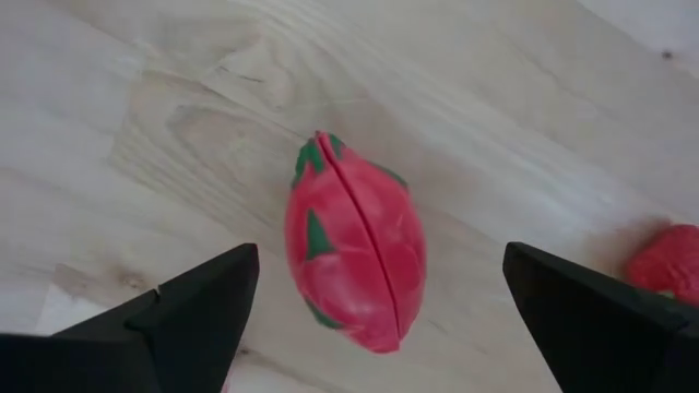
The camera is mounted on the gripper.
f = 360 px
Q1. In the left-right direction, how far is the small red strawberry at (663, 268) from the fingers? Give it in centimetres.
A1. Right 11.3 centimetres.

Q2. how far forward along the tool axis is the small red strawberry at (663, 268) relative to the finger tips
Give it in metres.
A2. 0.025 metres.

